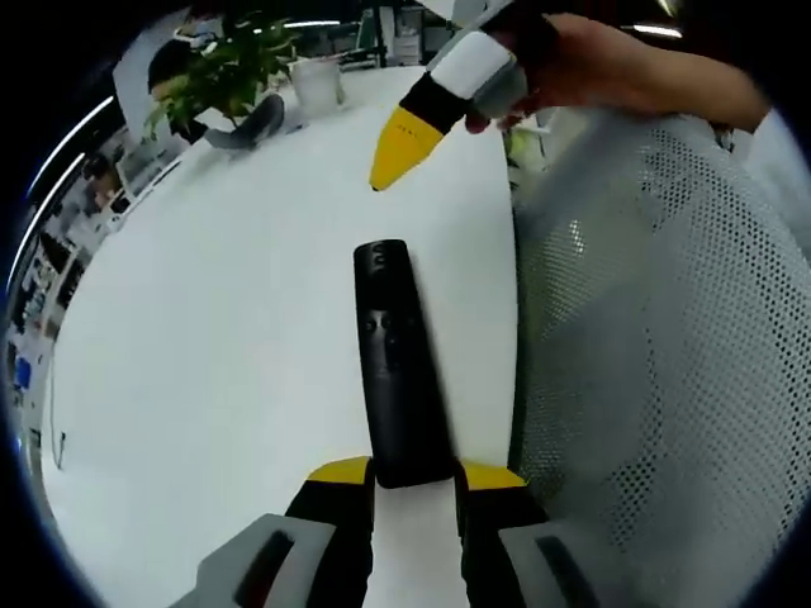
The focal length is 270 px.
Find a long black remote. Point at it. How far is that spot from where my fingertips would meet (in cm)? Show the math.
Where the fingertips would meet: pixel (414, 429), depth ≈ 12.4 cm
Long black remote: pixel (412, 452), depth ≈ 10.7 cm
Forward = object depth - fingertip depth = 10.7 - 12.4 = -1.7 cm
Right of the fingertips ≈ -0.1 cm
Down from the fingertips ≈ 0.4 cm
Total distance = sqrt(forward^2 + right^2 + down^2) = sqrt((-1.7)^2 + (-0.1)^2 + 0.4^2) = 1.7 cm
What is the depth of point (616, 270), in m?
0.114
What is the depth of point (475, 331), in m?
0.161
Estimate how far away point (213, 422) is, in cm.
13.0
